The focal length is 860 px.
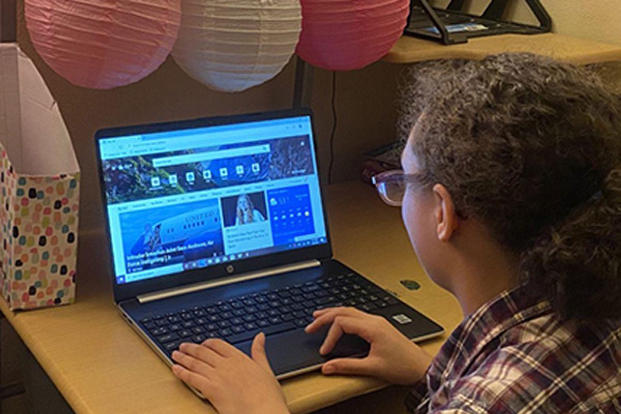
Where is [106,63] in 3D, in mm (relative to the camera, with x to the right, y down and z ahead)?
(-256, -180, 1079)

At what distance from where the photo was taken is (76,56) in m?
1.07

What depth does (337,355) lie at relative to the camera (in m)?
1.11

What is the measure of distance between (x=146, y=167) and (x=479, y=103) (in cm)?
56

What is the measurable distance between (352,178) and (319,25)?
2.12 ft

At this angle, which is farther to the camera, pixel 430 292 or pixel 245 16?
pixel 430 292

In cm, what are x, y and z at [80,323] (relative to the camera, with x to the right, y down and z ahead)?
(-31, 16, 117)

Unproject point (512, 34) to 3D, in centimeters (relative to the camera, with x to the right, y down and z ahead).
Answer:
(40, -34, 169)

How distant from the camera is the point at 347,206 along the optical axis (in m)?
1.70

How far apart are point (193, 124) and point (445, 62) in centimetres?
47

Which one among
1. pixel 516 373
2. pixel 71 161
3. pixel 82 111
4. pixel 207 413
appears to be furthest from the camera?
pixel 82 111

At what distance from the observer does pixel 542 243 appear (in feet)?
2.83

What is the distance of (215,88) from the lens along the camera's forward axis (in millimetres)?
1241

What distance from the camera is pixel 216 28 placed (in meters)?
1.13

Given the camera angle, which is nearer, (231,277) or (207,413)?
(207,413)

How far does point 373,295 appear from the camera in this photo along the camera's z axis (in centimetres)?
129

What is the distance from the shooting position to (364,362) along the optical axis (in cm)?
109

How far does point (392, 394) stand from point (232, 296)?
0.98 feet

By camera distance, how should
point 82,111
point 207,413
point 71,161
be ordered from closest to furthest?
point 207,413, point 71,161, point 82,111

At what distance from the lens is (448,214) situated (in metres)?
0.91

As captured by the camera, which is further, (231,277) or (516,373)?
(231,277)

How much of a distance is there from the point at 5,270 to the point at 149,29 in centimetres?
39

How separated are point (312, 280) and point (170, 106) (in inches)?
18.0
